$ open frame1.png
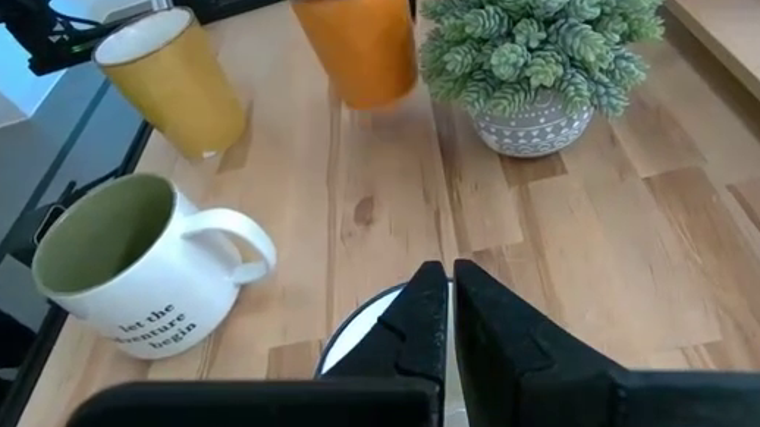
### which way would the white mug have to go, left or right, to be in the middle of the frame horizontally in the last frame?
right

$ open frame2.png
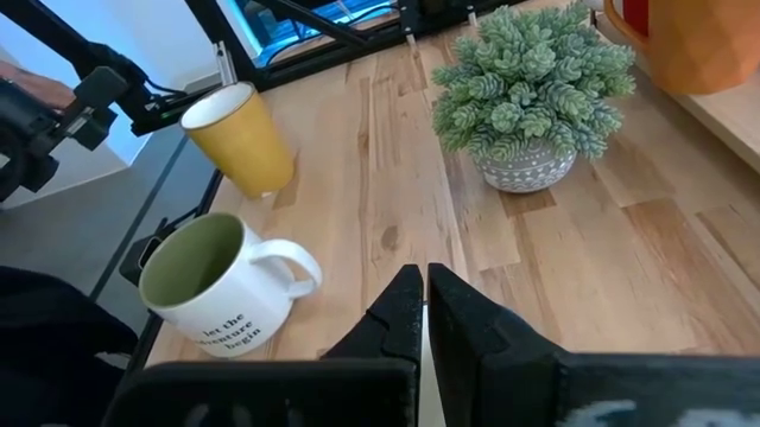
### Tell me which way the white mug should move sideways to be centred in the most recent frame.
right

